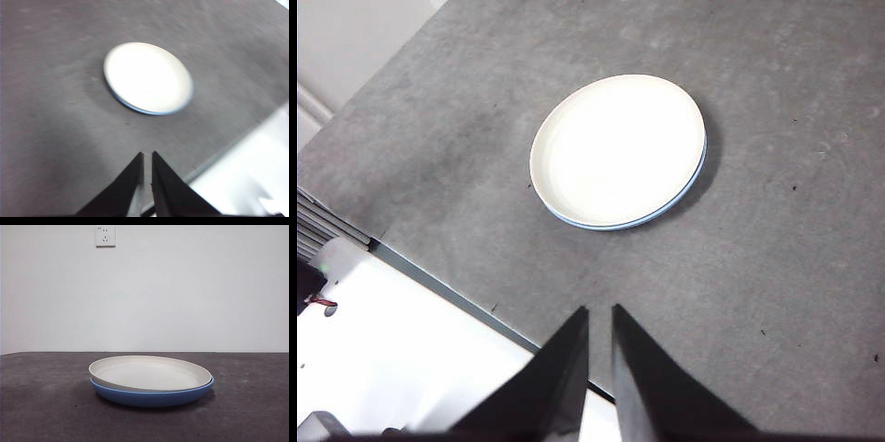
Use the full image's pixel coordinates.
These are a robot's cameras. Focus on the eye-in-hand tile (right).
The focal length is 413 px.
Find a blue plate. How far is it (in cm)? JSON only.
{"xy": [699, 165], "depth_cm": 42.0}
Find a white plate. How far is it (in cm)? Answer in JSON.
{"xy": [617, 150], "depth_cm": 48.9}
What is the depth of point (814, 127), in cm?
43.3
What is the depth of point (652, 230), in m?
0.429
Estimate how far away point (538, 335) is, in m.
0.409
